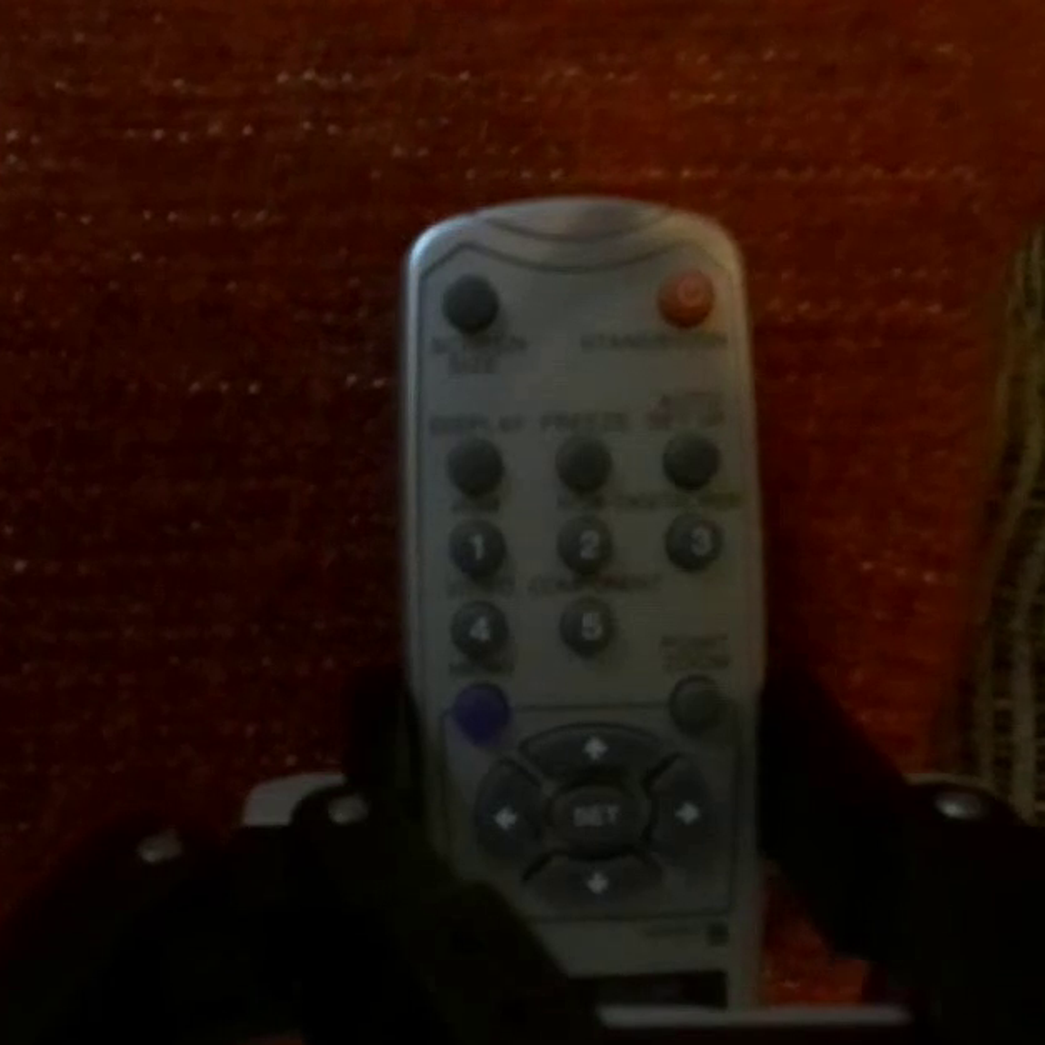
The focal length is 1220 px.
Estimate depth: the grey remote. [centimetres] Roughly is fine.
16 cm
Actual length of the grey remote, please. [centimetres] Roughly is fine.
10 cm
Any idea how wide the grey remote is? [centimetres] Roughly is fine.
5 cm
